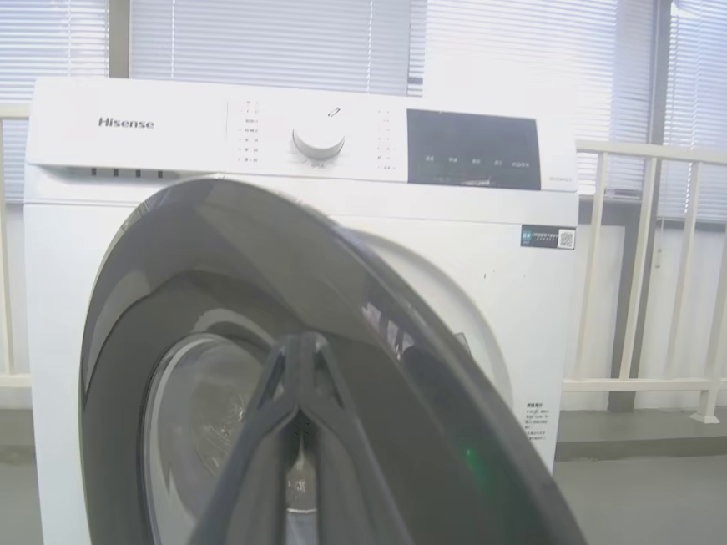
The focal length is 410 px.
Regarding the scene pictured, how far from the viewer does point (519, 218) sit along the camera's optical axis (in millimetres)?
484

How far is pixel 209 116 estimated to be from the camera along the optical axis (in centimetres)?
41.2

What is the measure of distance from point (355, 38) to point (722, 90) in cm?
115.3

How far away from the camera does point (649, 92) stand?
1339mm

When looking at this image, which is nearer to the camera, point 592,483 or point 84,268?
point 84,268

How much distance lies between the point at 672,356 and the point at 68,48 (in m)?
2.023

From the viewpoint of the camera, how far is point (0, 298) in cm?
93.6

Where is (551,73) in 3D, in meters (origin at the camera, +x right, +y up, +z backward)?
(0.547, 0.585, -1.274)

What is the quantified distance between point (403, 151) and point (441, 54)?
35.87 inches

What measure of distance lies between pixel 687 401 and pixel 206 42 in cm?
198.0

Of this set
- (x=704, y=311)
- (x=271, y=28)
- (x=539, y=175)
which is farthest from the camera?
(x=704, y=311)

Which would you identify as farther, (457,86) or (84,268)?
(457,86)

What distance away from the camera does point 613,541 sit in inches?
39.51

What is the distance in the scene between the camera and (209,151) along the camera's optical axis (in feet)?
1.350

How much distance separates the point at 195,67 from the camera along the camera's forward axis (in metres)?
1.066

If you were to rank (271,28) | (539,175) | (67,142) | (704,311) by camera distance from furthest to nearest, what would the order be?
1. (704,311)
2. (271,28)
3. (539,175)
4. (67,142)

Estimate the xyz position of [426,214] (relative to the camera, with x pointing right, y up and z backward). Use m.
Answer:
(0.066, 0.064, -0.461)

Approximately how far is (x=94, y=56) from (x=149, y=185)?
2.914 ft

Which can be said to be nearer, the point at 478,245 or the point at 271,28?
the point at 478,245

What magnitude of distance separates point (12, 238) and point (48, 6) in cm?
61.1

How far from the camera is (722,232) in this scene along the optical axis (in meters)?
1.382

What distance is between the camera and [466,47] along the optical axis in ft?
3.984

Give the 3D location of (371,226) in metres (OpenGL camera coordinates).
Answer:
(0.008, 0.049, -0.446)
